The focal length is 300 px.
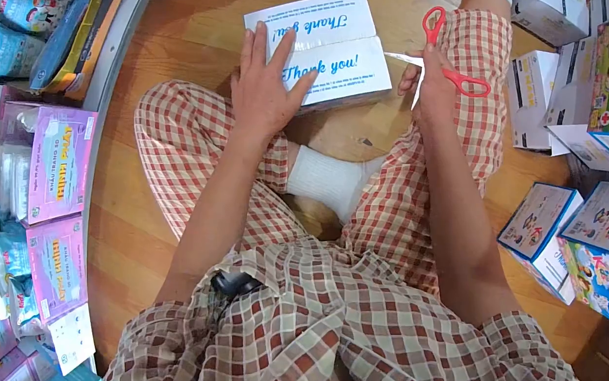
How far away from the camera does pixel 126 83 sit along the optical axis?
0.56 meters

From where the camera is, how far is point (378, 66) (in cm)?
38.8

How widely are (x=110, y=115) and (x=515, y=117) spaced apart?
2.860ft

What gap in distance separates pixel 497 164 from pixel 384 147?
21.2cm

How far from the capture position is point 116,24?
413mm

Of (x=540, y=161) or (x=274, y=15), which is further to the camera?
(x=540, y=161)

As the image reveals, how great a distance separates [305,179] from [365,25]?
25.9cm

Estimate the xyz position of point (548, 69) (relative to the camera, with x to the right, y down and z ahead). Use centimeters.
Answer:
(42.3, -22.3, 37.0)

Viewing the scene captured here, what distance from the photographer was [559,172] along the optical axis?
0.50 m

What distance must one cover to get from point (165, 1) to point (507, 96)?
77.2 cm

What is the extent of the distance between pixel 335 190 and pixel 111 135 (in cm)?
52.5

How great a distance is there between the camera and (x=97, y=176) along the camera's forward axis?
60.3 cm

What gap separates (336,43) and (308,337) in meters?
0.38

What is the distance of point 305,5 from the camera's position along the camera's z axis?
1.264ft

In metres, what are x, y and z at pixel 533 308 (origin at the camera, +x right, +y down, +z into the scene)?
(0.585, 0.302, 0.563)

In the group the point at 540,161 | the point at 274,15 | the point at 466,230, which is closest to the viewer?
the point at 466,230

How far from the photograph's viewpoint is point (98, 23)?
35.7cm

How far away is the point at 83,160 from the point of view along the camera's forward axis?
43.2 cm

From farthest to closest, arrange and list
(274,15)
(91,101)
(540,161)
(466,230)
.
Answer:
1. (540,161)
2. (91,101)
3. (274,15)
4. (466,230)

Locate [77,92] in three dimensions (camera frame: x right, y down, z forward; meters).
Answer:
(-0.404, -0.175, 0.398)

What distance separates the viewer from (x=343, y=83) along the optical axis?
0.40 meters

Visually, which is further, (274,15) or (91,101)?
(91,101)

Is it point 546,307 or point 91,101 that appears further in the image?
point 546,307
